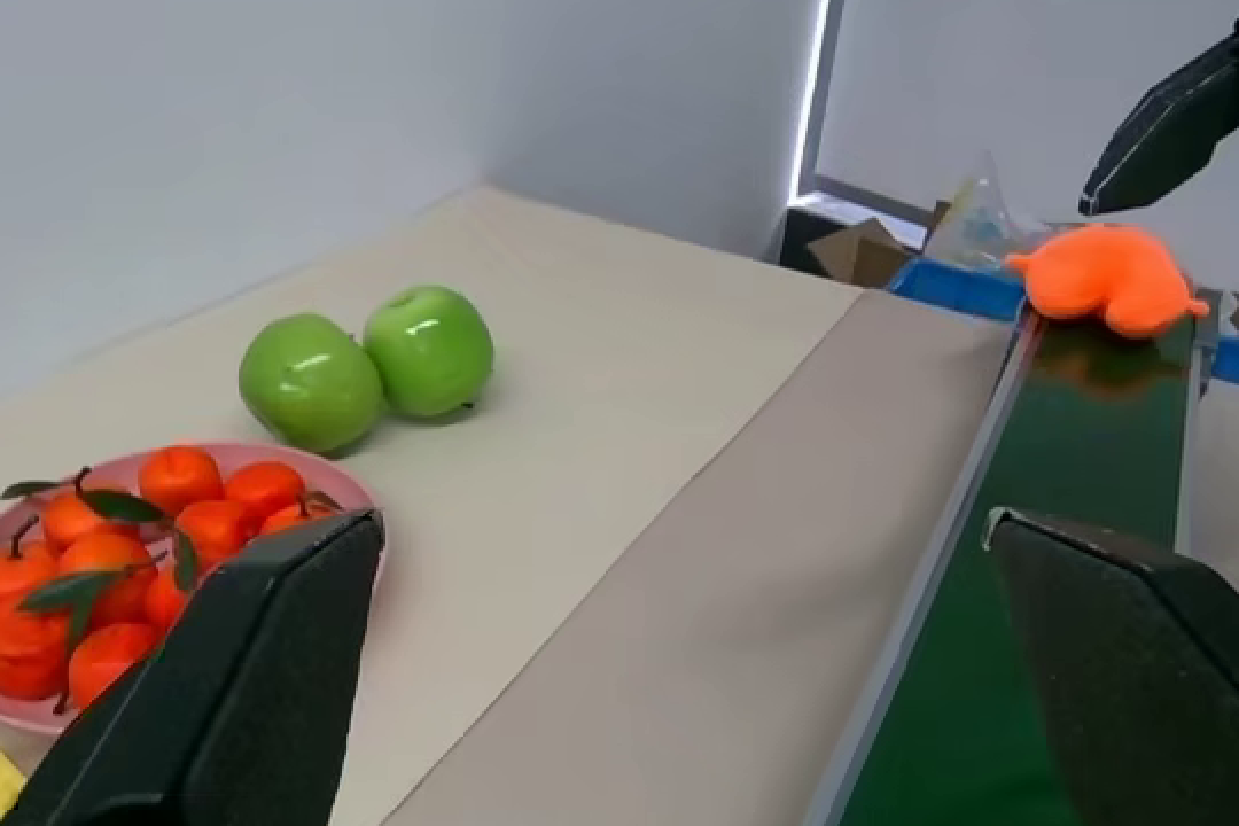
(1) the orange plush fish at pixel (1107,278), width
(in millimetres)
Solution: 80
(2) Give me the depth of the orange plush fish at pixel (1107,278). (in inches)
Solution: 20.5
